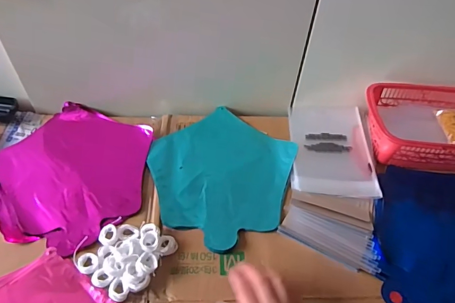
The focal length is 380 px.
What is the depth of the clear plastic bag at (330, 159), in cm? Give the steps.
Endpoints: (335, 107), (335, 196)
True size ≈ 14.8 cm
Apparent size = 196 - 107 = 89 px
Distance = focal length * true size / apparent size = 380 * 14.8 / 89 = 63.2 cm
